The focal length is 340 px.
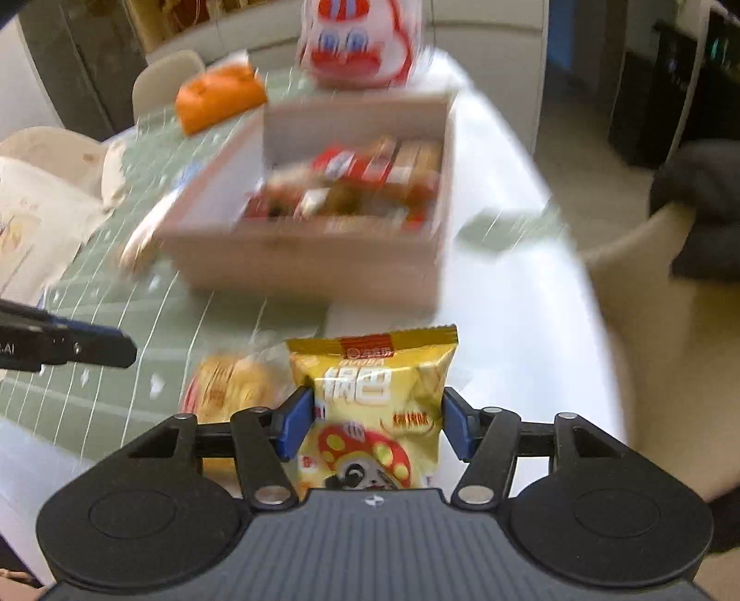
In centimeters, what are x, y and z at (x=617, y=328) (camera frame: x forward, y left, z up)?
(53.4, -45.9, -3.2)

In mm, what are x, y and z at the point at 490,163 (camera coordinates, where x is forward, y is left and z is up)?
(300, -112, 144)

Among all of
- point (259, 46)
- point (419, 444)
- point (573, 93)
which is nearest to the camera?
point (419, 444)

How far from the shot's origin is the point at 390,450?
0.379ft

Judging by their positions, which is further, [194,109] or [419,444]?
[194,109]

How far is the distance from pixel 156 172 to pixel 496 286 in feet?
1.658

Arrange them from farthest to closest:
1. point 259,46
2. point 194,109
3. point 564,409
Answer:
1. point 259,46
2. point 194,109
3. point 564,409

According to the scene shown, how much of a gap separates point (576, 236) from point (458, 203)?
1323 millimetres

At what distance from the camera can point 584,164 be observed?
1587 mm

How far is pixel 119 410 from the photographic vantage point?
203 mm

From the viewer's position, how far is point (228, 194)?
288mm

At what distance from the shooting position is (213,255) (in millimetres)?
217

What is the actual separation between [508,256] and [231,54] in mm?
1496

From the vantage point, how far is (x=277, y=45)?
1.026 metres

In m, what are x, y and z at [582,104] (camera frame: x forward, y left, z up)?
(2.068, -1.714, 1.706)

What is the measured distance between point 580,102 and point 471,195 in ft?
9.711

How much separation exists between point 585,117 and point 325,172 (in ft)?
8.848

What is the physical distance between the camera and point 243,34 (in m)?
0.981

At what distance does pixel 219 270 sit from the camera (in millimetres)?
231

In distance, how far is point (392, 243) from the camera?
179mm

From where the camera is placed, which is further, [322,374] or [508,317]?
[508,317]

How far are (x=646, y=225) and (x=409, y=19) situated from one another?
490mm

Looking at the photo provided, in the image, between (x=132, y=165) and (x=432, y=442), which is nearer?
(x=432, y=442)
